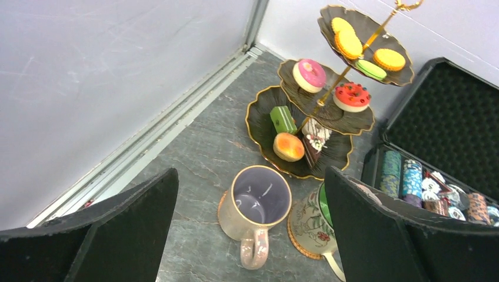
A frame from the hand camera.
Operator: is the orange coaster at pixel [316, 257] more right than the gripper fingers
(1) Yes
(2) No
Robot: 1
